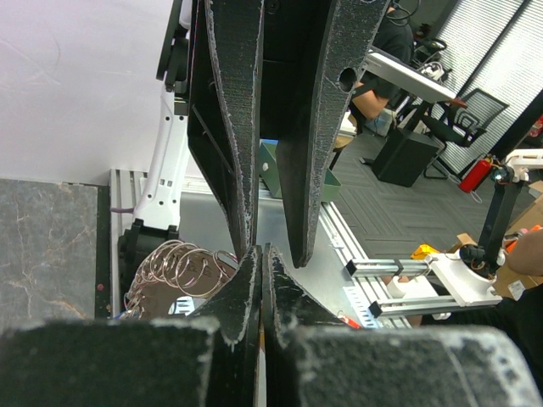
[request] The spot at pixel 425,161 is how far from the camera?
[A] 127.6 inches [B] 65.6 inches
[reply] [A]
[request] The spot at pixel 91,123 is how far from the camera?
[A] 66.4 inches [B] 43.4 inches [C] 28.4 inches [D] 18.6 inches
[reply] [C]
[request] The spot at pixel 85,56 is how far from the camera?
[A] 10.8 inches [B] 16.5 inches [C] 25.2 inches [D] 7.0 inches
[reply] [C]
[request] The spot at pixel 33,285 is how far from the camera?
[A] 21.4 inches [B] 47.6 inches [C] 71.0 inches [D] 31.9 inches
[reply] [A]
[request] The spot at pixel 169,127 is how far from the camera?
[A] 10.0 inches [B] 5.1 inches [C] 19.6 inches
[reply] [C]
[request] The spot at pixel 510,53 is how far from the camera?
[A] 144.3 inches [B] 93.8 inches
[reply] [A]
